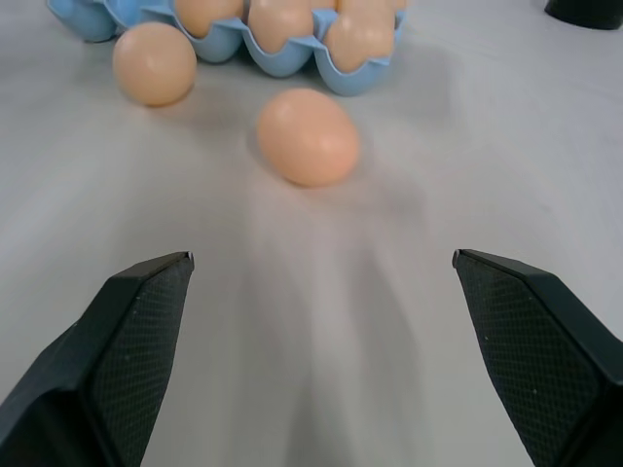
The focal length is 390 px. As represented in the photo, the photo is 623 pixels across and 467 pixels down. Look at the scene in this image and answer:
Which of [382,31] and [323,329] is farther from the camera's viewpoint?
[382,31]

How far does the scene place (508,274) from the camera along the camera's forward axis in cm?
7.9

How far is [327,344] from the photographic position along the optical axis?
0.130 m

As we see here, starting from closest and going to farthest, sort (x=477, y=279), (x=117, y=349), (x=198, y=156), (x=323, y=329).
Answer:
(x=117, y=349)
(x=477, y=279)
(x=323, y=329)
(x=198, y=156)

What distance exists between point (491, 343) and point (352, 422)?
53 mm

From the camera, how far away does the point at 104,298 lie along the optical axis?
0.069 m

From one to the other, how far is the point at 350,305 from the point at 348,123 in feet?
0.280

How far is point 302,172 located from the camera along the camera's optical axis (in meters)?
0.171

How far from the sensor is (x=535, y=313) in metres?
0.069

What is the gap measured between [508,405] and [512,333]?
0.015 metres

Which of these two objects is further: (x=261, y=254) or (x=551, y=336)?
(x=261, y=254)

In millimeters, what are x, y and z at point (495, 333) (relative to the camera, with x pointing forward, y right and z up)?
(83, 41, -22)

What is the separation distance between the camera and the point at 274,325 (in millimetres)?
134

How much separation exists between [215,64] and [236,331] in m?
0.198

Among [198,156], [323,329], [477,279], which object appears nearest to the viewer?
[477,279]

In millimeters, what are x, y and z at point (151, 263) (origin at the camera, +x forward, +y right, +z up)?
(90, -36, -7)

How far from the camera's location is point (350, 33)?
210 millimetres

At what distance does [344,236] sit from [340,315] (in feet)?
0.128

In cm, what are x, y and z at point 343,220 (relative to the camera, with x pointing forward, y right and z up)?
(17.1, 1.6, 0.5)

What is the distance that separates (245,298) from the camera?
140mm

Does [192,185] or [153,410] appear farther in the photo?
[192,185]

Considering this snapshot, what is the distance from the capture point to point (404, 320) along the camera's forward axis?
0.453 ft

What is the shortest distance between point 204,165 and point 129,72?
0.196 feet
